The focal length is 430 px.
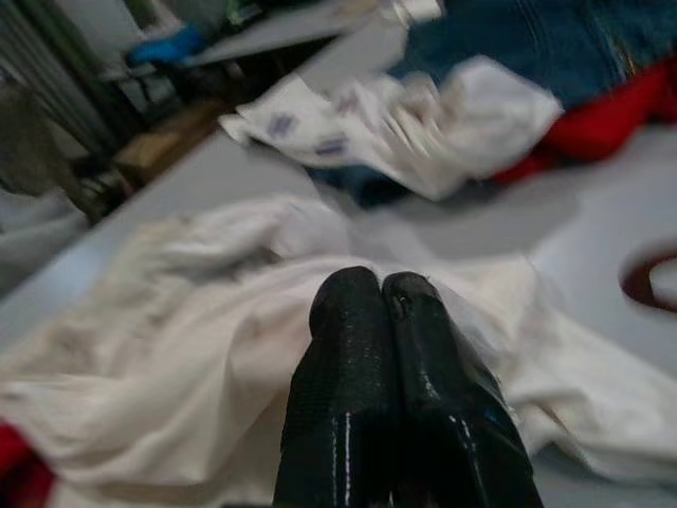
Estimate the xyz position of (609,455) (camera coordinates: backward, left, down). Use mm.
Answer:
(-181, -113, 86)

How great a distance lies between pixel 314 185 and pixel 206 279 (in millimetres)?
236

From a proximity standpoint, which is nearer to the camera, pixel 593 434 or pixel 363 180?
pixel 593 434

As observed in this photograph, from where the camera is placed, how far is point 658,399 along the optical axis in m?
0.192

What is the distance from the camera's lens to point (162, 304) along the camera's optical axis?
262 mm

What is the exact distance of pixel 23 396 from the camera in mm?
234

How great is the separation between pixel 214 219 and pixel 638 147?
1.069 feet

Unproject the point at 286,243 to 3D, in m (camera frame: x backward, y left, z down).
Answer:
(-0.276, 0.037, -0.006)

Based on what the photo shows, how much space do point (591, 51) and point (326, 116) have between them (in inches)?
10.80

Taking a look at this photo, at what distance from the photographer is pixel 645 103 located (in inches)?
12.83

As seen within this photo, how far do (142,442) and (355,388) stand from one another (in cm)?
17.1

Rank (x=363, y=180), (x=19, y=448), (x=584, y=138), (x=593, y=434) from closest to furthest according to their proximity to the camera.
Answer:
(x=593, y=434) → (x=19, y=448) → (x=584, y=138) → (x=363, y=180)

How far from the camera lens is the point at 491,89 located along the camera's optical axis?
0.321m

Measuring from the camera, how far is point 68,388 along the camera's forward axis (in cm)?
24.0

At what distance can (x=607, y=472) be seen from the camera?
0.181m

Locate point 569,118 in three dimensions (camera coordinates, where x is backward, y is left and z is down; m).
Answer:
(-0.339, -0.179, -0.108)

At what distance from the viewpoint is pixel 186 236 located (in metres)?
0.284

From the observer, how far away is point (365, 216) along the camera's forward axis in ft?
1.316

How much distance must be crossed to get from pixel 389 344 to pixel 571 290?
0.237m

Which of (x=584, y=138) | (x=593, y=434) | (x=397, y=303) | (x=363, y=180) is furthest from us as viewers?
(x=363, y=180)

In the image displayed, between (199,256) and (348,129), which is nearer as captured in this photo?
(199,256)

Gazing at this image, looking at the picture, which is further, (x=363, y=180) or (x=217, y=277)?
(x=363, y=180)

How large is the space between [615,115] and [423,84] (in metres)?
0.168
